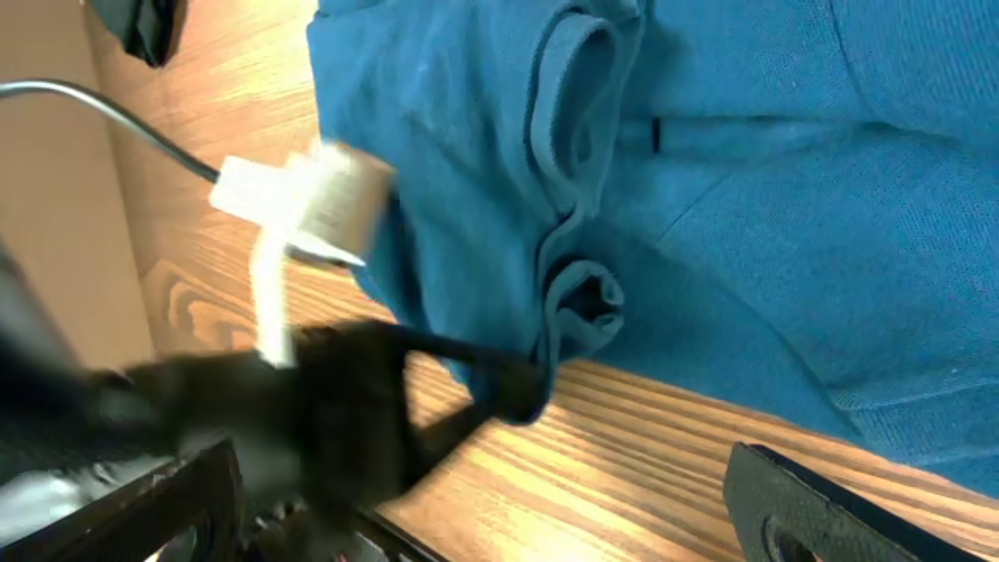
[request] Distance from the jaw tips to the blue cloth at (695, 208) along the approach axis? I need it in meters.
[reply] 0.114 m.
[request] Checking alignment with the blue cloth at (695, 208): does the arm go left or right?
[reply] Right.
